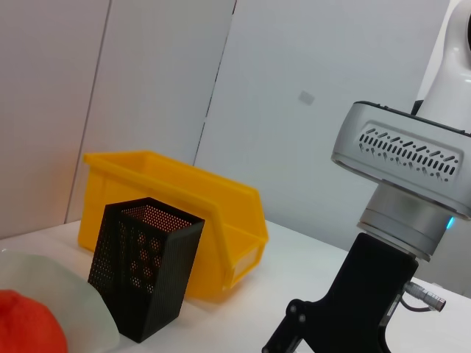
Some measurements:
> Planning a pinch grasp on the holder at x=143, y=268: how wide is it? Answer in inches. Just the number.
3.8
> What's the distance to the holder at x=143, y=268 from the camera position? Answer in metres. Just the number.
0.400
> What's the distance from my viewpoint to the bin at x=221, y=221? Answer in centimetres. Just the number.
48.8
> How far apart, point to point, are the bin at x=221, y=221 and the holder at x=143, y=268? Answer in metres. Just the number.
0.115
